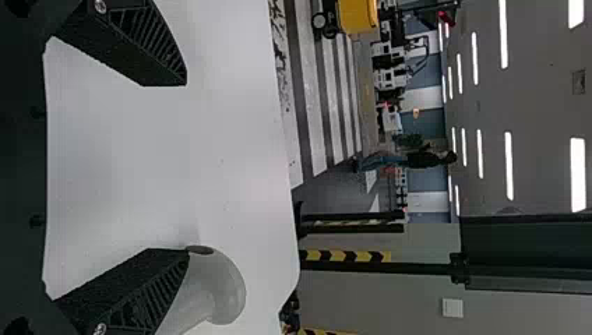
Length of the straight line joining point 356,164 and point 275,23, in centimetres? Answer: 356.3 cm
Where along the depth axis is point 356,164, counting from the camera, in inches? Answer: 221.6 in
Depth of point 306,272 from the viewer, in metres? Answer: 2.354 m
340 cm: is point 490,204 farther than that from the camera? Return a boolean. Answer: True
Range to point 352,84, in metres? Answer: 5.745 m
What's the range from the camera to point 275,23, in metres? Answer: 2.490 m
